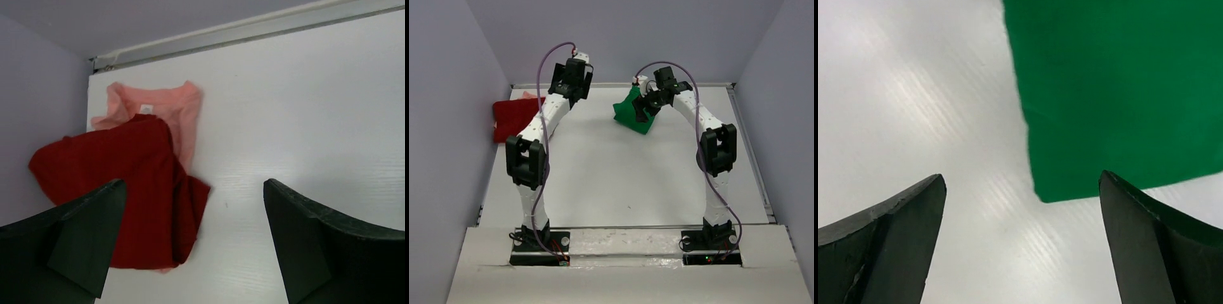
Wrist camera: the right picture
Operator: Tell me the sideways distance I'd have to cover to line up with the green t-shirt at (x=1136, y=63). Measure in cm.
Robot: 8.3 right
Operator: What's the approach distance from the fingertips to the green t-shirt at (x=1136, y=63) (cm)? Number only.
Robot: 11.4
